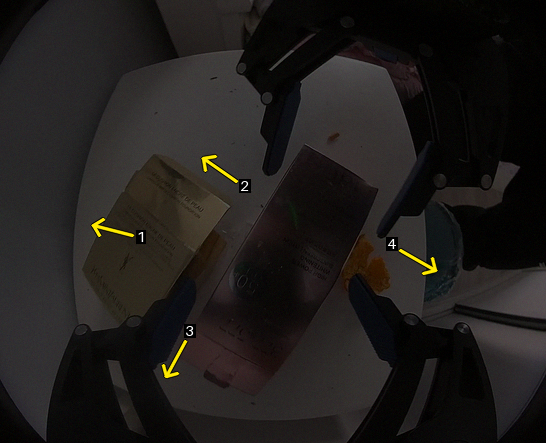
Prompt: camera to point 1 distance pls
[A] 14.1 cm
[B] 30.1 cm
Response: [A]

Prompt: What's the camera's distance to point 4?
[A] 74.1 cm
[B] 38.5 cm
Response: [B]

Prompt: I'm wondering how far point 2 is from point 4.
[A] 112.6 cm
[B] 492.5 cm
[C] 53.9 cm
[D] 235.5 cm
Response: [C]

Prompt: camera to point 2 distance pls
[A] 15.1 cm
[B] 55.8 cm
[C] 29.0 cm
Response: [A]

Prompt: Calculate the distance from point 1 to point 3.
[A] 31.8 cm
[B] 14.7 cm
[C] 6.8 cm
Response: [B]

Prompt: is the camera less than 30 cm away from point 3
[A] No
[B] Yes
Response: [B]

